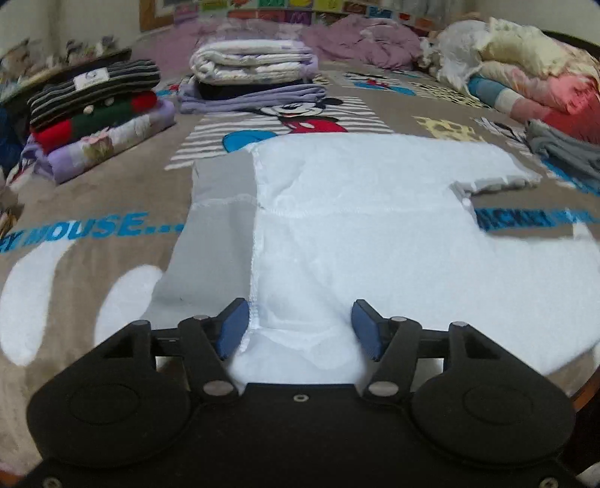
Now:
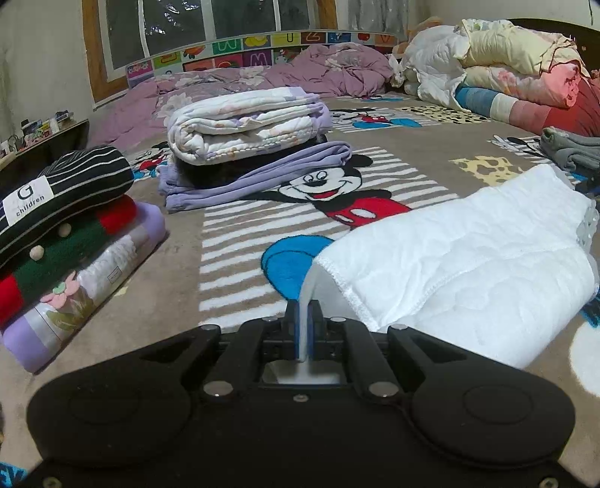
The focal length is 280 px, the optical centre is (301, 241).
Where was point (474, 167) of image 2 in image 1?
[431, 124]
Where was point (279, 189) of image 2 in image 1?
[261, 108]
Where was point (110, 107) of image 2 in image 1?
[154, 40]
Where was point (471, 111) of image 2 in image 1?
[479, 100]
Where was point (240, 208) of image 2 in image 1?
[229, 114]
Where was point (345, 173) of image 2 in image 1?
[314, 106]
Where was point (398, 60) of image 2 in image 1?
[431, 44]
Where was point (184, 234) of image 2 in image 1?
[186, 123]
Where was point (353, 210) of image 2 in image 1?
[301, 123]
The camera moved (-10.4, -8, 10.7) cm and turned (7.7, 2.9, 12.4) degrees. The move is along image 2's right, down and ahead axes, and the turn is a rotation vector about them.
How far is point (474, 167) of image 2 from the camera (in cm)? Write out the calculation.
In image 1: (431, 124)
Lens distortion: too large to triangulate
Depth ≈ 37.2 cm
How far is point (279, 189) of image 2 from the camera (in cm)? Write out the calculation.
In image 1: (261, 108)
Lens distortion: too large to triangulate
Depth ≈ 35.1 cm
